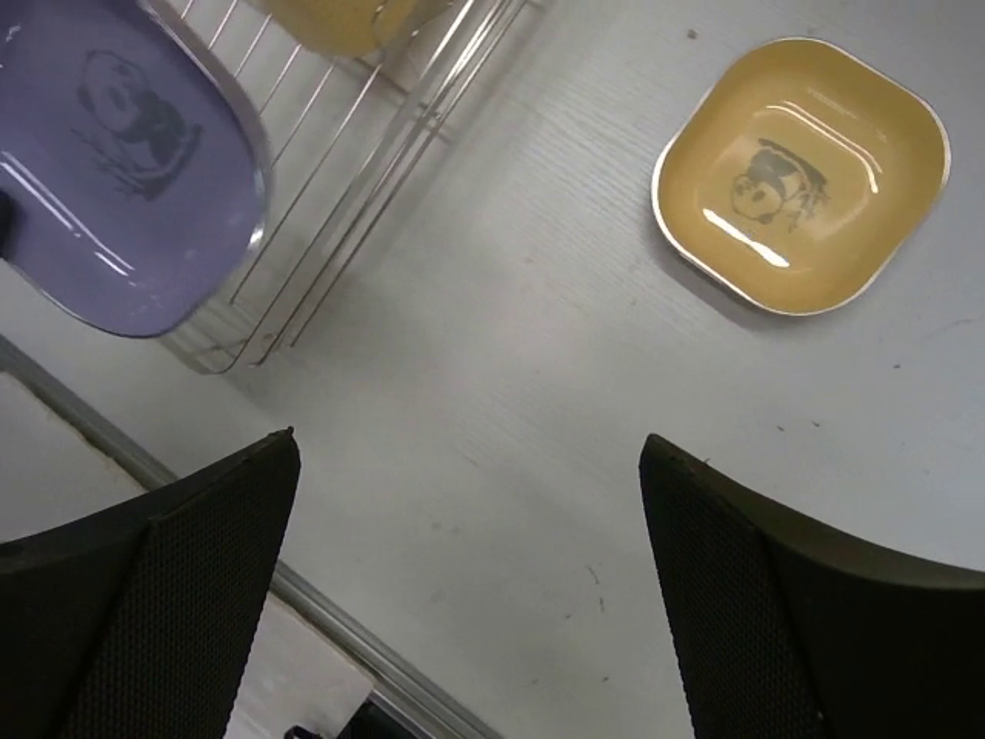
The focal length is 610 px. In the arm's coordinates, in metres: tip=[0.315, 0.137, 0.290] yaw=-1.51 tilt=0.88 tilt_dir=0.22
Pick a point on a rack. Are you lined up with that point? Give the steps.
Rack: at (350, 123)
Spot straight below the gripper: (560, 394)
Error right in the image: about -0.154 m
Error up in the image: about 0.198 m
Image right, in the arm's axes = (cos(yaw), sin(yaw)) = (cos(-1.51), sin(-1.51)) = (0.061, -0.998)
Image up, in the arm's axes = (-sin(yaw), cos(yaw)) = (0.998, 0.061)
Move = error right * image right + error up * image up = -0.154 * (0.061, -0.998) + 0.198 * (0.998, 0.061) = (0.188, 0.166) m
Target = tip + move = (0.315, 0.137) + (0.188, 0.166) = (0.503, 0.303) m
Length of the move = sqrt(0.188^2 + 0.166^2) = 0.251 m
Lined up (within 0.02 m)? 0.251 >= 0.02, so no
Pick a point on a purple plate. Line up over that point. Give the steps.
Purple plate: at (134, 160)
Spot straight below the gripper: (560, 394)
Error right in the image: about -0.163 m
Error up in the image: about 0.106 m
Image right, in the arm's axes = (cos(yaw), sin(yaw)) = (cos(-1.51), sin(-1.51)) = (0.061, -0.998)
Image up, in the arm's axes = (-sin(yaw), cos(yaw)) = (0.998, 0.061)
Move = error right * image right + error up * image up = -0.163 * (0.061, -0.998) + 0.106 * (0.998, 0.061) = (0.096, 0.169) m
Target = tip + move = (0.315, 0.137) + (0.096, 0.169) = (0.411, 0.306) m
Length of the move = sqrt(0.096^2 + 0.169^2) = 0.194 m
Lined up before moving (within 0.02 m)? 0.194 >= 0.02, so no
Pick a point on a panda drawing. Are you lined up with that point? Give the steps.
Panda drawing: at (777, 183)
Spot straight below the gripper: (560, 394)
Error right in the image: about 0.140 m
Error up in the image: about 0.138 m
Image right, in the arm's axes = (cos(yaw), sin(yaw)) = (cos(-1.51), sin(-1.51)) = (0.061, -0.998)
Image up, in the arm's axes = (-sin(yaw), cos(yaw)) = (0.998, 0.061)
Move = error right * image right + error up * image up = 0.140 * (0.061, -0.998) + 0.138 * (0.998, 0.061) = (0.146, -0.131) m
Target = tip + move = (0.315, 0.137) + (0.146, -0.131) = (0.461, 0.006) m
Length of the move = sqrt(0.146^2 + (-0.131)^2) = 0.196 m
Lined up (within 0.02 m)? 0.196 >= 0.02, so no
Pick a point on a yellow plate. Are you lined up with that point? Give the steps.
Yellow plate: at (808, 162)
Spot straight below the gripper: (560, 394)
Error right in the image: about 0.158 m
Error up in the image: about 0.151 m
Image right, in the arm's axes = (cos(yaw), sin(yaw)) = (cos(-1.51), sin(-1.51)) = (0.061, -0.998)
Image up, in the arm's axes = (-sin(yaw), cos(yaw)) = (0.998, 0.061)
Move = error right * image right + error up * image up = 0.158 * (0.061, -0.998) + 0.151 * (0.998, 0.061) = (0.160, -0.148) m
Target = tip + move = (0.315, 0.137) + (0.160, -0.148) = (0.475, -0.011) m
Length of the move = sqrt(0.160^2 + (-0.148)^2) = 0.218 m
Lined up (within 0.02 m)? 0.218 >= 0.02, so no
